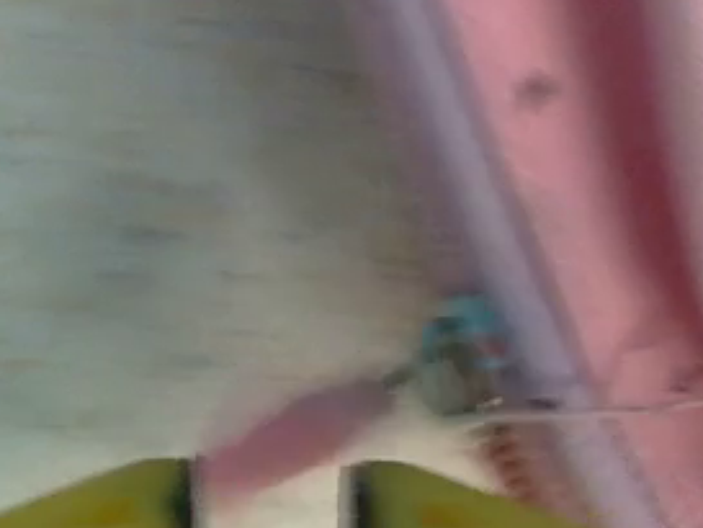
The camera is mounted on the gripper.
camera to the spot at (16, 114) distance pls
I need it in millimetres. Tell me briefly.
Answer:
Depth: 132mm.
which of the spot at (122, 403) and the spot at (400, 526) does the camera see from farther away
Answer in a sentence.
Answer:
The spot at (122, 403), it's more distant.
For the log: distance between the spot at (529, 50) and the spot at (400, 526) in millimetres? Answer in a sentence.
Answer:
I get 67mm.
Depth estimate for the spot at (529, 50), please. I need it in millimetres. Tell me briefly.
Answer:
Roughly 124mm from the viewpoint.
